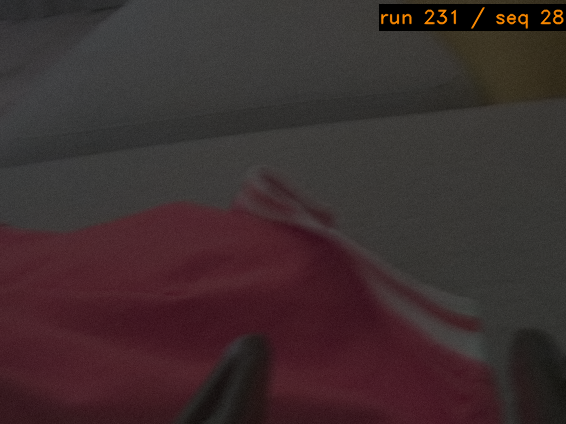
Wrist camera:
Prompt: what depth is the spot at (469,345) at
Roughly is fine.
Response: 15 cm, roughly.

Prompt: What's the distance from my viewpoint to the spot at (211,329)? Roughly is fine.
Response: I'd say 19 cm.

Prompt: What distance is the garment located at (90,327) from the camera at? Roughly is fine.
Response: I'd say 20 cm.

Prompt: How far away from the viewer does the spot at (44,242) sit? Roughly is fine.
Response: 27 cm from the camera.

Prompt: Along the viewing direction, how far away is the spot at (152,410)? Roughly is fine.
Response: Looks like 17 cm.

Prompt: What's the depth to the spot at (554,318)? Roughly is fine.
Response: Roughly 22 cm from the viewpoint.

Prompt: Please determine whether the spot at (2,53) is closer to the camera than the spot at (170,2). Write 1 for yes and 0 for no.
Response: 0

